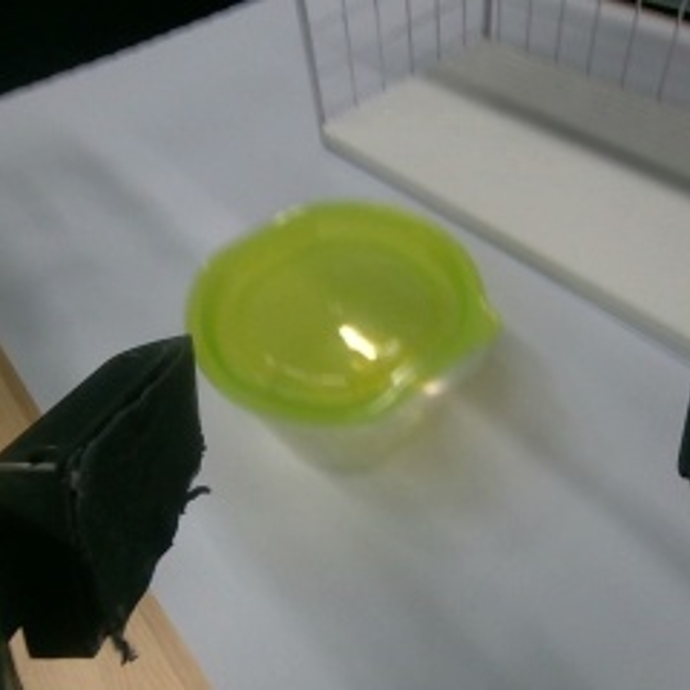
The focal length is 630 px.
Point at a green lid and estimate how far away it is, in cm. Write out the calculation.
Position in the image: (340, 309)
Edge pixels: (215, 385), (453, 240)
Apparent span = √((453 − 215)² + (385 − 240)²) = 279 px
True span ≈ 10.1 cm
Depth = focal length × true span / apparent span = 630 × 10.1 / 279 = 22.8 cm
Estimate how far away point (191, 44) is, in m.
0.504
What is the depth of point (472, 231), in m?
0.327
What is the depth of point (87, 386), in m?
0.077
